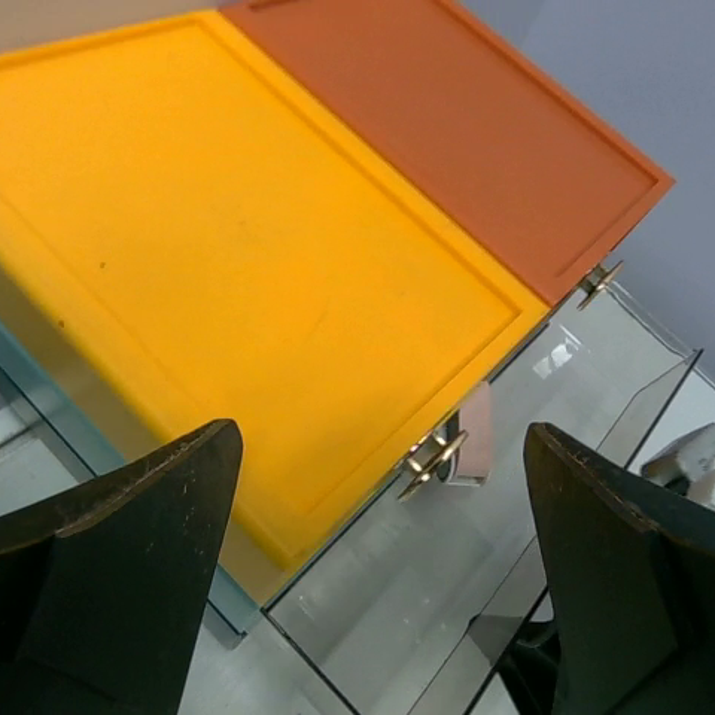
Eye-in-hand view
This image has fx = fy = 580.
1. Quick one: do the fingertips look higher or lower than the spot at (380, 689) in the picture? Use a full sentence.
In the picture, the fingertips appear higher than the spot at (380, 689).
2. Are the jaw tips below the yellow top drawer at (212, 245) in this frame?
Yes.
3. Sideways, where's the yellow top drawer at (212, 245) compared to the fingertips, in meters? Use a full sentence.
I need to move sideways to line up with the yellow top drawer, and the move is 0.070 m left.
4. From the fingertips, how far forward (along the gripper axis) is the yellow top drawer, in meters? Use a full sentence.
The forward distance from the fingertips along the gripper's axis to the yellow top drawer is 0.100 m.
